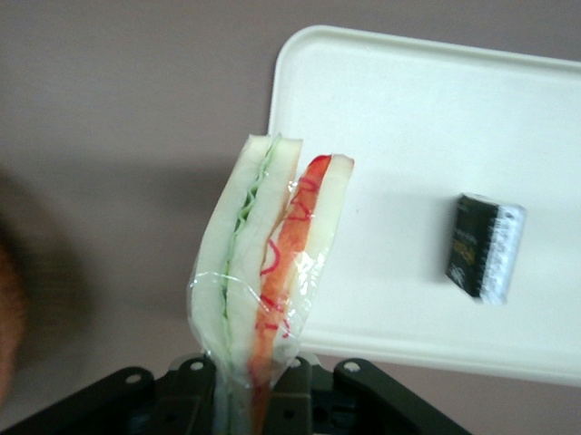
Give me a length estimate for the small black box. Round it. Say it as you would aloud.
three inches

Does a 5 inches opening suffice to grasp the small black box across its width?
yes

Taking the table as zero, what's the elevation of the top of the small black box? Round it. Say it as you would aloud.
two inches

